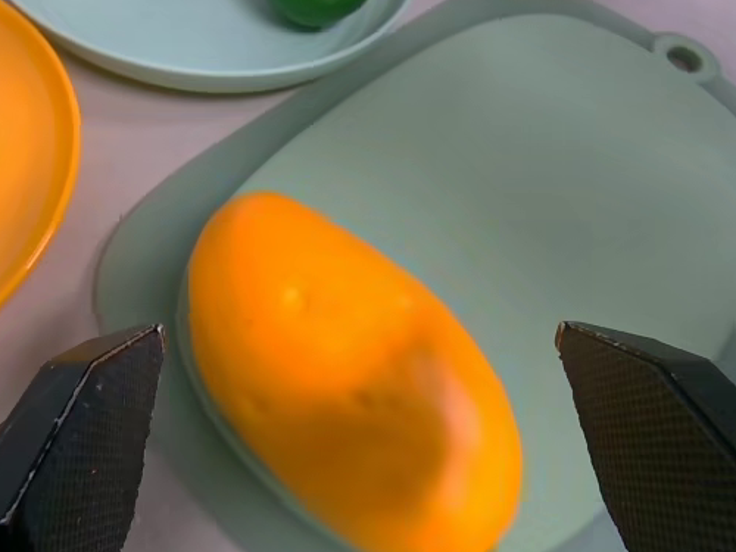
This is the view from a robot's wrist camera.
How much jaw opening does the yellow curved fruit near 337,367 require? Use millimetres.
53
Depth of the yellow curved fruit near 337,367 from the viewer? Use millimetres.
119
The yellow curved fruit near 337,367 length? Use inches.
3.7
